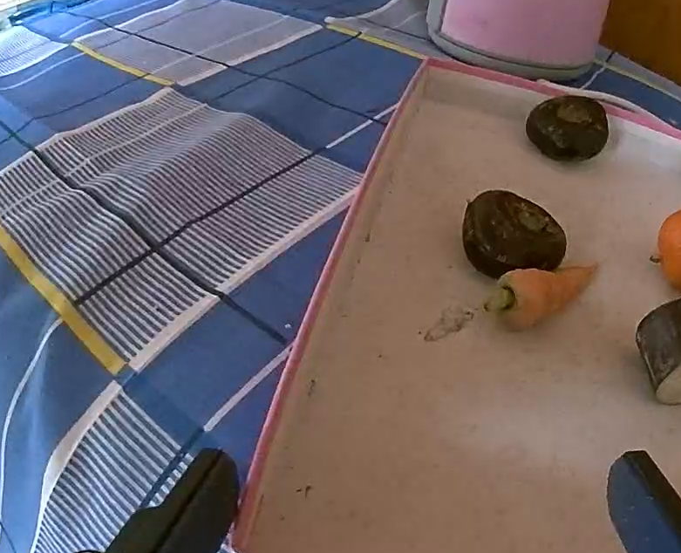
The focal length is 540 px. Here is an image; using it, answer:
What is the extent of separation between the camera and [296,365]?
15.2 cm

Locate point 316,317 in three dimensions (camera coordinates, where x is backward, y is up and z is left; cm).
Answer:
(-16.6, -1.3, 0.7)

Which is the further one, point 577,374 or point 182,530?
point 577,374

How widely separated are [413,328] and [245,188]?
113mm

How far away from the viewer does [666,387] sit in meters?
0.164

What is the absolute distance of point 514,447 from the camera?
0.162 meters

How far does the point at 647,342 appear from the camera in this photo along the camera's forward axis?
17.6 cm

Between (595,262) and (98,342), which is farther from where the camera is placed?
(595,262)

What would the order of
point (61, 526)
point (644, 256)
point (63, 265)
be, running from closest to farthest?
point (61, 526) → point (63, 265) → point (644, 256)

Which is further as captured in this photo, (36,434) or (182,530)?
(36,434)

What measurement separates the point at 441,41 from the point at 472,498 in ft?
1.182

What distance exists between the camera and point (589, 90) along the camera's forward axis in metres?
0.385

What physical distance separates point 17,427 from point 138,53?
0.320 meters

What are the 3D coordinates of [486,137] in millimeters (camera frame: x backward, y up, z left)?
(-298, 82, -84)

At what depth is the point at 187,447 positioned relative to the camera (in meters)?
0.158

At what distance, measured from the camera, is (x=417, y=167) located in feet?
0.890

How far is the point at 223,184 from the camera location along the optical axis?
0.257 metres

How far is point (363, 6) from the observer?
1.567 feet

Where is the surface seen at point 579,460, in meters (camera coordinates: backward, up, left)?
(-0.158, -0.062, -0.078)

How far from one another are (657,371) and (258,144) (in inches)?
8.84

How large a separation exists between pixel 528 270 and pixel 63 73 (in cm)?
37.6

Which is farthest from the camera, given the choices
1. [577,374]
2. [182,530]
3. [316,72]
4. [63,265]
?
[316,72]

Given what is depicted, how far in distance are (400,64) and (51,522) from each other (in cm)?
35.8
